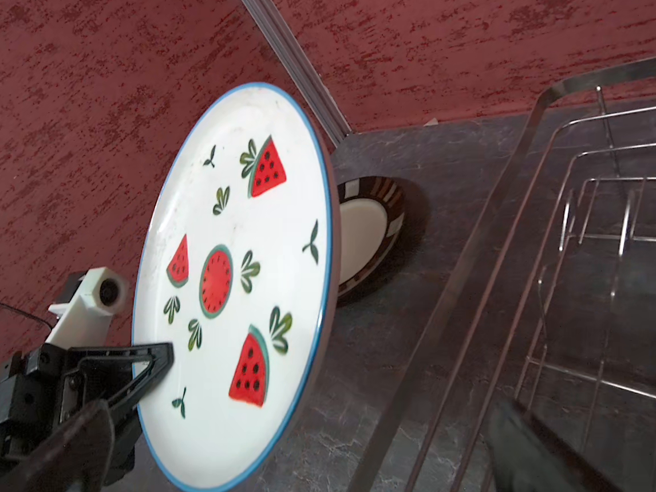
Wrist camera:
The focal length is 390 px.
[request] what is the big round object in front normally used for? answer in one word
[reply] serving
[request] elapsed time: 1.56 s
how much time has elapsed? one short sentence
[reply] 1.56 s have elapsed.
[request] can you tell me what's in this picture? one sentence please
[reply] a black gripper is holding a white plate with watermelon designs and a blue rim, with another plate behind it, a metal wire rack on the right and a red textured wall in the background.
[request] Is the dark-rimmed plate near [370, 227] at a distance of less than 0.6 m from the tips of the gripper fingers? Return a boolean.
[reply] True
